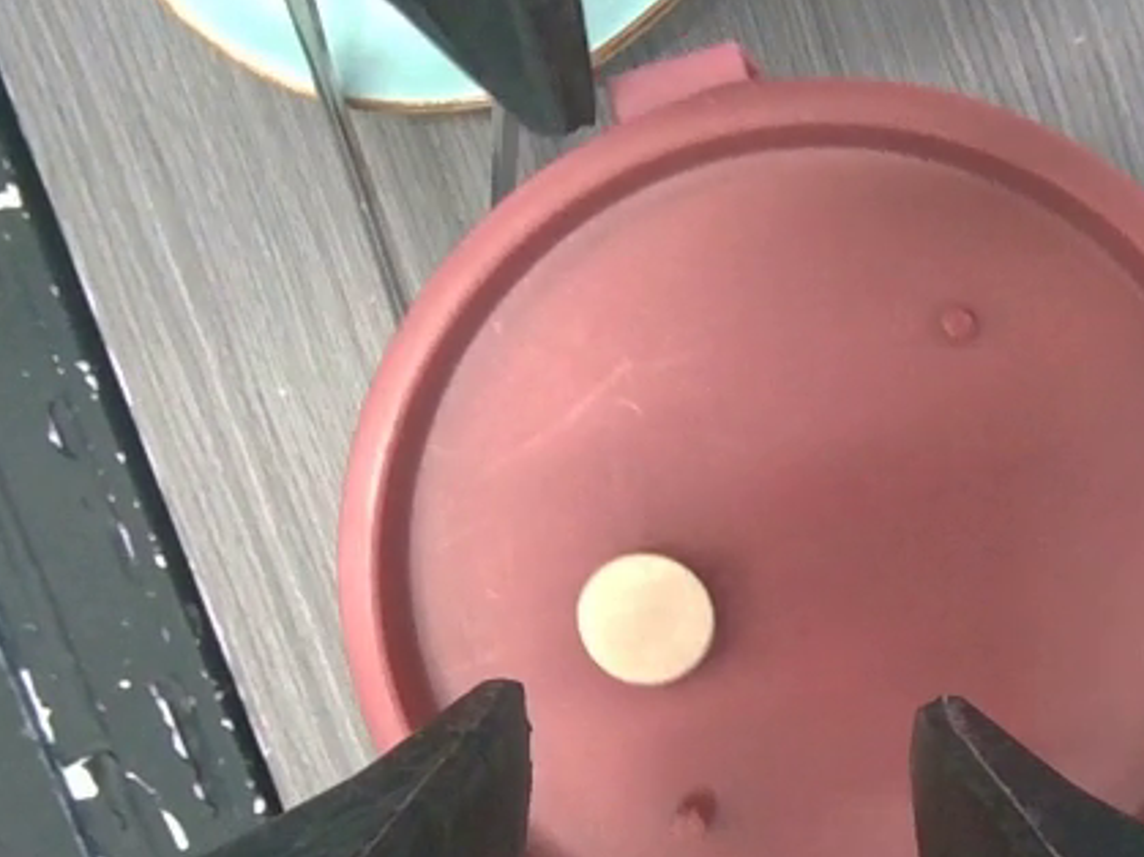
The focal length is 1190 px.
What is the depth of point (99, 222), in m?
0.345
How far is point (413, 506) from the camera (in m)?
0.184
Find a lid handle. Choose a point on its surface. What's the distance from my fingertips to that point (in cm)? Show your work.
Where the fingertips would meet: at (715, 720), depth ≈ 14.9 cm
Lid handle: at (653, 85), depth ≈ 17.3 cm
Ahead = object depth - fingertip depth = 17.3 - 14.9 = 2.4 cm
Right of the fingertips ≈ -0.9 cm
Down from the fingertips ≈ -9.0 cm
Distance = sqrt(ahead^2 + right^2 + down^2) = sqrt(2.4^2 + (-0.9)^2 + (-9.0)^2) = 9.4 cm
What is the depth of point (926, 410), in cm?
18.0
